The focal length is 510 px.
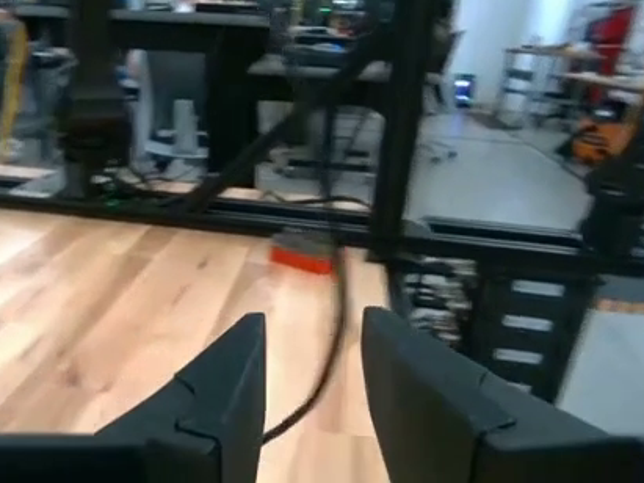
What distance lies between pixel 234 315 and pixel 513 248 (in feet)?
1.042

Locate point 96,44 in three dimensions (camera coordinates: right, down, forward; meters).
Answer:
(-0.242, -0.211, 0.523)

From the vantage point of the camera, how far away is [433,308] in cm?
60.1

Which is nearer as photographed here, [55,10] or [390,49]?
[390,49]

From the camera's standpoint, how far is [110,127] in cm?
56.6

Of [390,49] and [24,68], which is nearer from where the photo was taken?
[390,49]

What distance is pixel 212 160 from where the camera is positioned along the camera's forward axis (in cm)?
100.5

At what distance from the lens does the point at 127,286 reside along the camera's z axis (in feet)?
1.438

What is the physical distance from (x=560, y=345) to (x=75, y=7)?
0.634 metres

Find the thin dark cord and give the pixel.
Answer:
(325, 374)

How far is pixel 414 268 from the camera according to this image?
0.555 meters

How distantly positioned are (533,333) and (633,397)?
1.320 metres

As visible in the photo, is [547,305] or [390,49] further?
[547,305]

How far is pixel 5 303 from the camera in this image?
38.8 cm

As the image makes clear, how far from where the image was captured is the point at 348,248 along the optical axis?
569mm

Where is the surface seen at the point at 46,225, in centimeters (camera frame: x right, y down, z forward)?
(-31.0, -1.9, 54.3)

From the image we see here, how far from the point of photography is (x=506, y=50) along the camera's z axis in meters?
5.343

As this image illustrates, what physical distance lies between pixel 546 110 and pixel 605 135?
1144 millimetres
